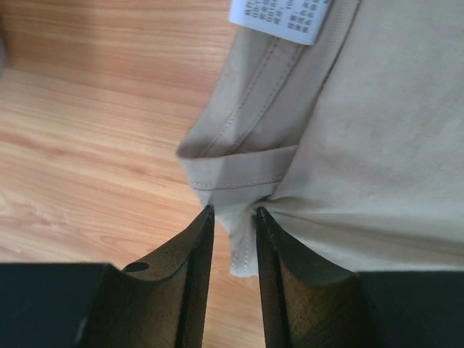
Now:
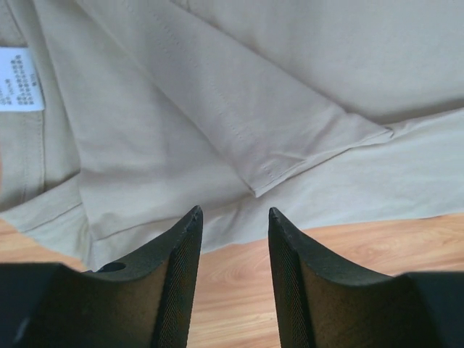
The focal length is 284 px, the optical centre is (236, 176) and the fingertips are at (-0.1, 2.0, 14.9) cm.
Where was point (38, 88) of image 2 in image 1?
[325, 8]
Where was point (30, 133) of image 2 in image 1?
[268, 73]
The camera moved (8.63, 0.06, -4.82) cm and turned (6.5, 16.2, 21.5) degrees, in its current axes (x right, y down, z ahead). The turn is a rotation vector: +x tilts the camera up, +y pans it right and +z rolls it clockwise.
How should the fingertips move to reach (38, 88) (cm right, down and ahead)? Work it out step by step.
Same point in image 1: (325, 8)
Lens distortion: small
Without the rotation = (325, 8) rotated by (-6.5, -16.2, -21.5) degrees = (185, 46)
Disparity in x = 185 - 38 = 147 px
Pixels from centre = 185 - 236 = -51 px
Depth = (focal length * move right - pixels from centre * move ahead) / disparity = (284 * 8.63 - (-51) * (-4.82)) / 147 = (2450.92 - 245.82) / 147 = 2205.1 / 147 = 15.0 cm
Right of the camera ≈ -10.7 cm
Down from the camera ≈ -4.7 cm
Offset = (right, down, depth) - fingertips = (-10.7, -4.7, 15.0) - (-0.1, 2.0, 14.9) = (-10.6, -6.7, 0.1) cm
Between the fingers? no
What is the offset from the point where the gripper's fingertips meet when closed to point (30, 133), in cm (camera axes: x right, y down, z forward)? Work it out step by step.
Same point in image 1: (268, 73)
Lens distortion: small
Without the rotation = (268, 73) rotated by (-6.5, -16.2, -21.5) degrees = (155, 116)
Disparity in x = 155 - 30 = 125 px
Pixels from centre = 155 - 236 = -81 px
Depth = (focal length * move right - pixels from centre * move ahead) / disparity = (284 * 8.63 - (-81) * (-4.82)) / 125 = (2450.92 - 390.42) / 125 = 2060.5 / 125 = 16.5 cm
Right of the camera ≈ -12.2 cm
Down from the camera ≈ -2.5 cm
Offset = (right, down, depth) - fingertips = (-12.2, -2.5, 16.5) - (-0.1, 2.0, 14.9) = (-12.1, -4.5, 1.6) cm
Between the fingers? no
